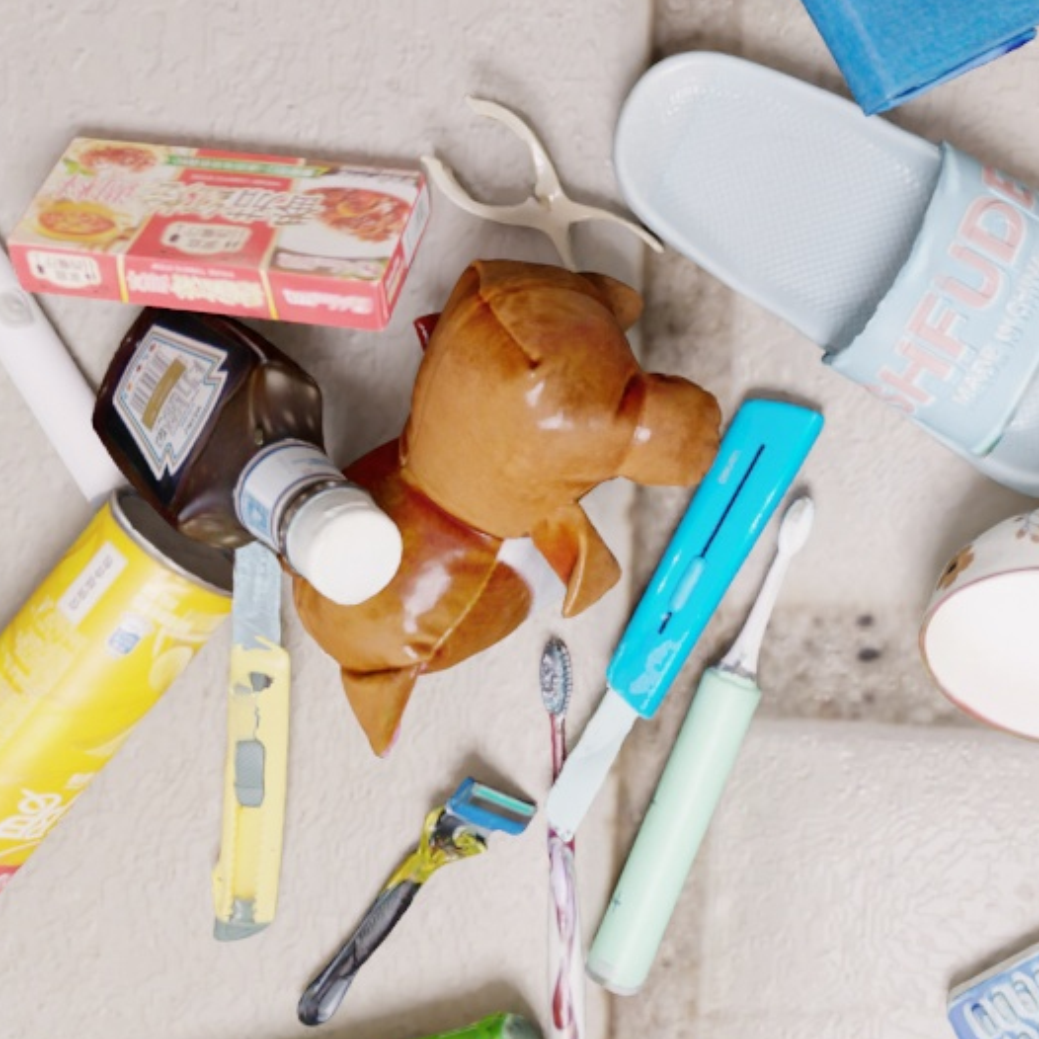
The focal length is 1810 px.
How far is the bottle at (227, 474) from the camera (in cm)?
69.6
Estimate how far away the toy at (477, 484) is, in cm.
71.2
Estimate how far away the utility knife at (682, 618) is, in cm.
74.9
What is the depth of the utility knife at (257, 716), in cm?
76.4
